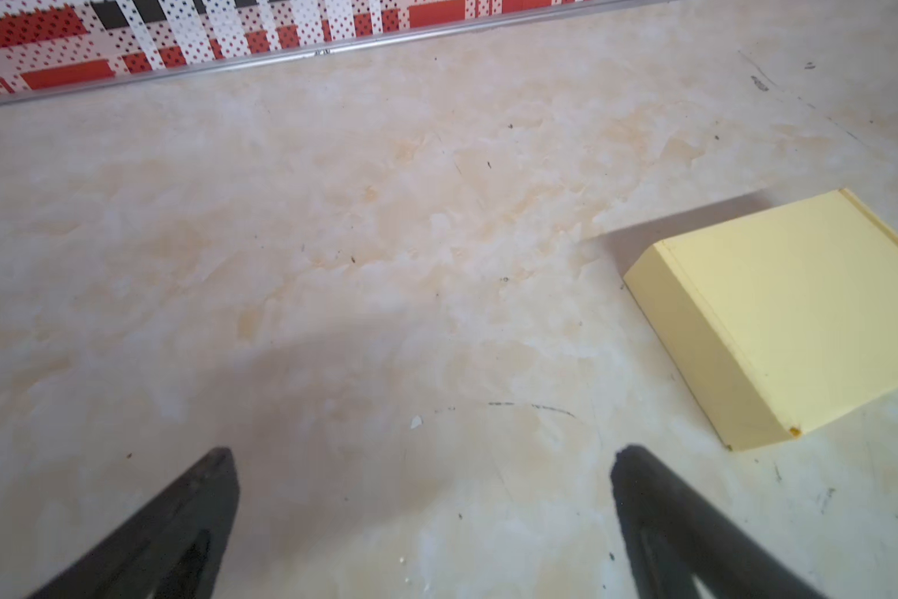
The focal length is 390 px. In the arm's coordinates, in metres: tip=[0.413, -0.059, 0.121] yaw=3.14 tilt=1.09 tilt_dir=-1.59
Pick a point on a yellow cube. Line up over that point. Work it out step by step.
Yellow cube: pixel (801, 313)
Where the gripper would land: (418, 511)
Gap right in the image ≈ 0.205 m
Gap up in the image ≈ 0.079 m
Image right, in the arm's axes = (cos(yaw), sin(yaw)) = (cos(3.14), sin(3.14)) = (-1.000, 0.002)
Image up, in the arm's axes = (-sin(yaw), cos(yaw)) = (-0.002, -1.000)
Move = gap right × image right + gap up × image up = 0.205 × (-1.000, 0.002) + 0.079 × (-0.002, -1.000) = (-0.205, -0.079) m
Goal = tip + move = (0.413, -0.059) + (-0.205, -0.079) = (0.208, -0.138) m
Distance to move = √((-0.205)² + (-0.079)²) = 0.220 m
Lined up to begin with (within 0.02 m)? 0.220 ≥ 0.02, so no
